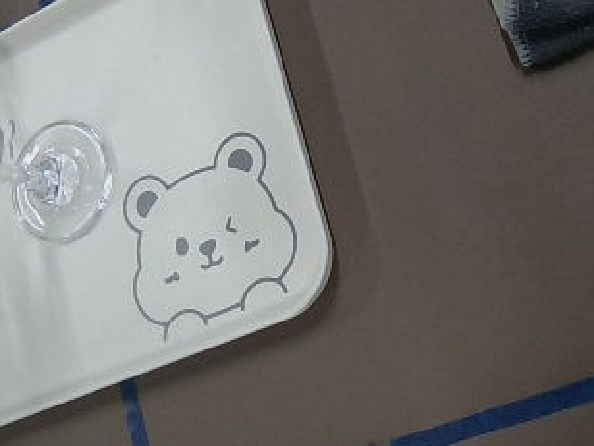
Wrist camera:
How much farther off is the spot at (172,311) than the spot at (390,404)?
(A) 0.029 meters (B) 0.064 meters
(B) 0.064 meters

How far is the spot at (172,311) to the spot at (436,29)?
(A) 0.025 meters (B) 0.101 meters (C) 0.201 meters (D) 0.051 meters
(C) 0.201 meters

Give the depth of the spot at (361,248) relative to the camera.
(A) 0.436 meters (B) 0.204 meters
(A) 0.436 meters

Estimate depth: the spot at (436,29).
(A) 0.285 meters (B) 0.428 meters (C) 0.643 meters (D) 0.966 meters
(B) 0.428 meters

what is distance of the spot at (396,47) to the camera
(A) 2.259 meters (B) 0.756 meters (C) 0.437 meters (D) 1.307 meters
(C) 0.437 meters

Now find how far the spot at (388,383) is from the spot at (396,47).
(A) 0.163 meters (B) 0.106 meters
(A) 0.163 meters

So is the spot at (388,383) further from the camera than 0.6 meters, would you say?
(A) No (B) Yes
(A) No

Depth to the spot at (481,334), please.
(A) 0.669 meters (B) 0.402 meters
(B) 0.402 meters

